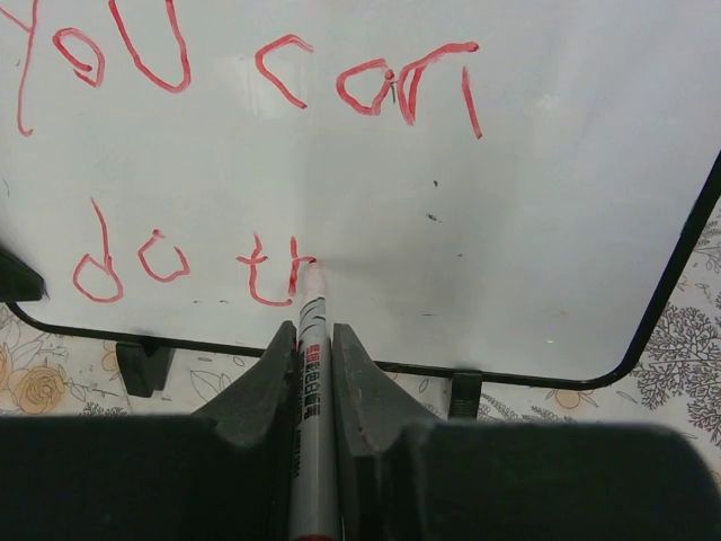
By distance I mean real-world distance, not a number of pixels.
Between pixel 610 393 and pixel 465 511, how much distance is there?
251 mm

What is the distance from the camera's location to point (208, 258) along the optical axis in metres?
0.207

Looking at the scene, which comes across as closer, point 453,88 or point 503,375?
point 453,88

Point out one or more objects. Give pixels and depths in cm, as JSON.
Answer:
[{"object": "grey marker", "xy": [311, 372], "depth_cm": 11.8}]

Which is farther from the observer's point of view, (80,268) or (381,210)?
(80,268)

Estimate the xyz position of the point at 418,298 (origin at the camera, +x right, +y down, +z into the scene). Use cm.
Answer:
(2.4, 1.2, 21.0)

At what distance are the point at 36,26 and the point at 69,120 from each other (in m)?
0.032

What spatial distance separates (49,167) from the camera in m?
0.188

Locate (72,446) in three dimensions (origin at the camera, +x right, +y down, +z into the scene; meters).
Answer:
(-0.019, 0.012, 0.031)

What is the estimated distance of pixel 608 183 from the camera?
0.176 meters

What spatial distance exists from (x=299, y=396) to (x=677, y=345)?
0.752ft

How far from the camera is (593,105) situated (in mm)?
162

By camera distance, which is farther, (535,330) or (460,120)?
(535,330)

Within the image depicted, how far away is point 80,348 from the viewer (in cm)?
26.0

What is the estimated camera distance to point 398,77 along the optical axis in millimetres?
161

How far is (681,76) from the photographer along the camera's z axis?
0.510ft

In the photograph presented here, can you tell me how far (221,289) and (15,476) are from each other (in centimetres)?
19.1

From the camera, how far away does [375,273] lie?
20.5 cm
